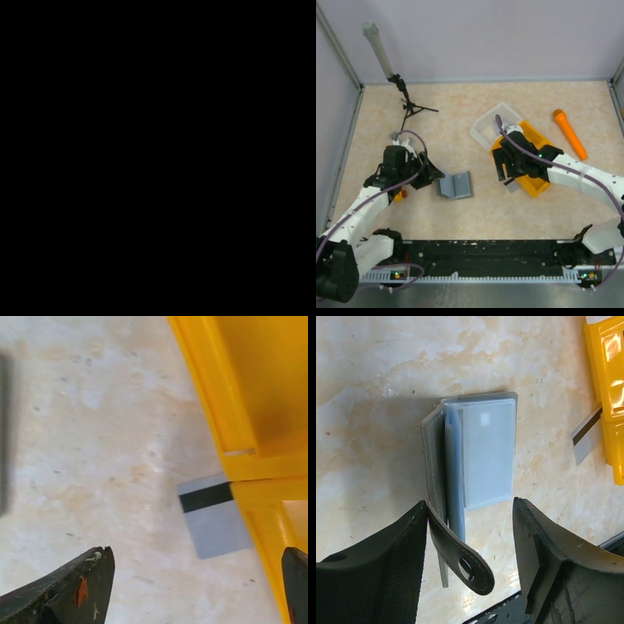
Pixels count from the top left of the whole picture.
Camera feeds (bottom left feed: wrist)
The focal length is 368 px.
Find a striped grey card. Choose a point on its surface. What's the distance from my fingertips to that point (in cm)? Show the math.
Where the fingertips would meet: pixel (194, 556), depth ≈ 14.9 cm
Striped grey card: pixel (213, 524), depth ≈ 24.5 cm
Ahead = object depth - fingertip depth = 24.5 - 14.9 = 9.6 cm
Right of the fingertips ≈ 1.0 cm
Down from the fingertips ≈ -0.8 cm
Straight-line distance = √(ahead² + right² + down²) = √(9.6² + 1.0² + (-0.8)²) = 9.7 cm
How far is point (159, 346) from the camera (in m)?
0.219
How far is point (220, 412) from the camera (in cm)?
19.1
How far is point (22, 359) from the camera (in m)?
0.224
